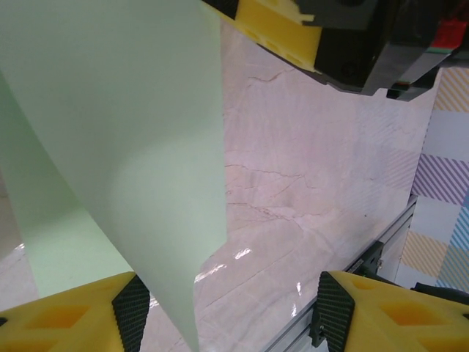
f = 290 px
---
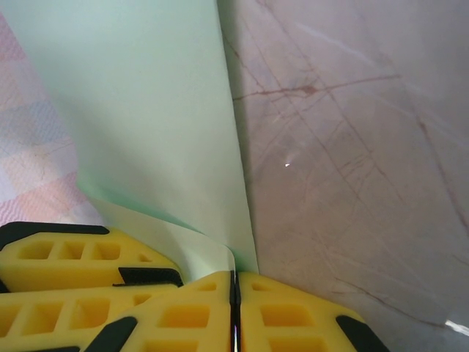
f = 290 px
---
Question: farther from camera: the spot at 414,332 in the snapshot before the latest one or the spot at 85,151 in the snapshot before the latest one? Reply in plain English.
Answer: Between the spot at 414,332 in the snapshot before the latest one and the spot at 85,151 in the snapshot before the latest one, the object deeper in the scene is the spot at 85,151 in the snapshot before the latest one.

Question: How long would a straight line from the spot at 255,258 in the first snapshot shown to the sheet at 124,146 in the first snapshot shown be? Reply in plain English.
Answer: Measured in 3D, the distance from the spot at 255,258 in the first snapshot shown to the sheet at 124,146 in the first snapshot shown is 14 centimeters.

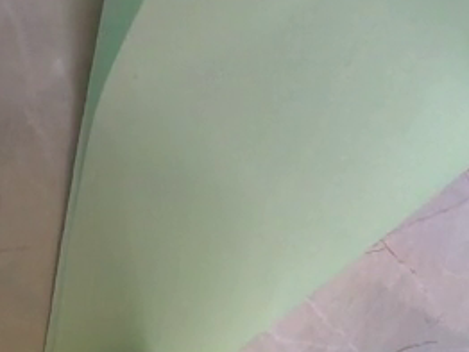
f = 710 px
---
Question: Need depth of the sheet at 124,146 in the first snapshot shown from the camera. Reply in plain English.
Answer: The sheet at 124,146 in the first snapshot shown appears at a camera distance of 12 centimeters.

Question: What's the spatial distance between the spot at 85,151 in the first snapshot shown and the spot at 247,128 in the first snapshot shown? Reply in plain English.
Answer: The 3D distance between the spot at 85,151 in the first snapshot shown and the spot at 247,128 in the first snapshot shown comes to 9 centimeters.

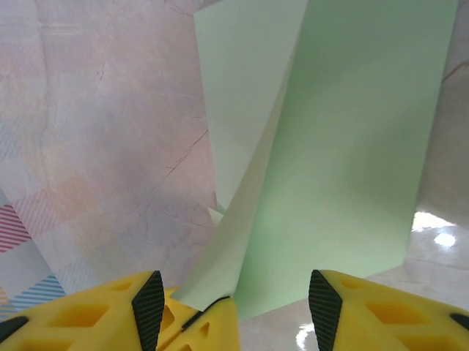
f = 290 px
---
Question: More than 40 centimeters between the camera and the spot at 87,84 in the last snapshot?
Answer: no

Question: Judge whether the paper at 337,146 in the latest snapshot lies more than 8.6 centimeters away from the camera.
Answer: yes

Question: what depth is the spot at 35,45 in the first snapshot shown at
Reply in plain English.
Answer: The estimated depth of the spot at 35,45 in the first snapshot shown from the camera is 9 centimeters.

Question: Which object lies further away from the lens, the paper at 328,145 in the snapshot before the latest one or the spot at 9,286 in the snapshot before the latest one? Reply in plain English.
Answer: Comparing the paper at 328,145 in the snapshot before the latest one with the spot at 9,286 in the snapshot before the latest one, the object at greater depth is the paper at 328,145 in the snapshot before the latest one.

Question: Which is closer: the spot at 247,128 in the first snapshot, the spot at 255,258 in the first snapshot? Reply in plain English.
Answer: Comparing how far the spot at 247,128 in the first snapshot and the spot at 255,258 in the first snapshot are from the camera, the nearer is the spot at 247,128 in the first snapshot.

